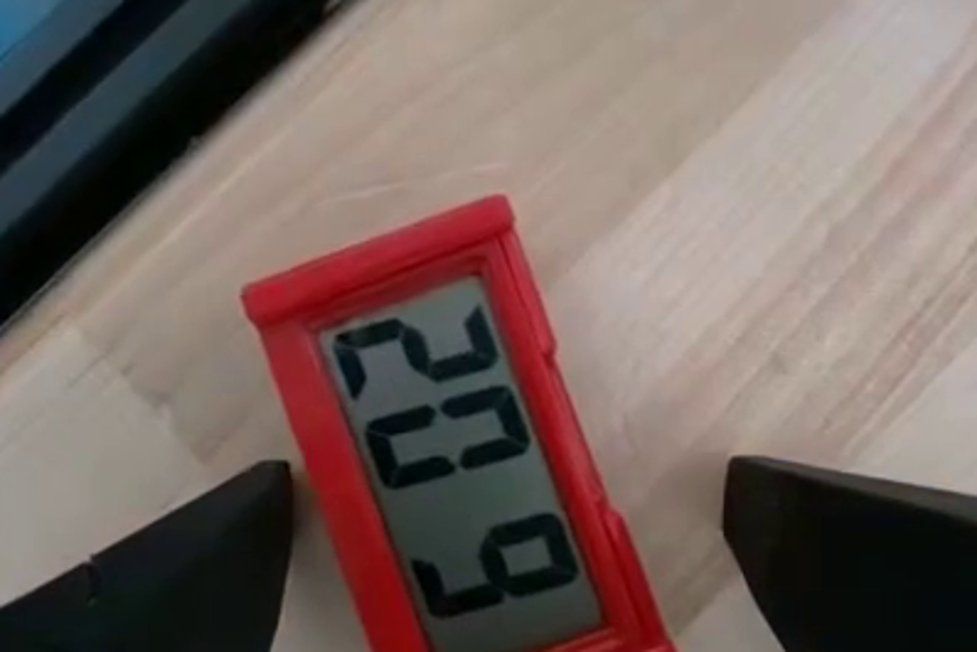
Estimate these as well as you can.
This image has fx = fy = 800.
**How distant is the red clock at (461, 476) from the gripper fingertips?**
0.7 in.

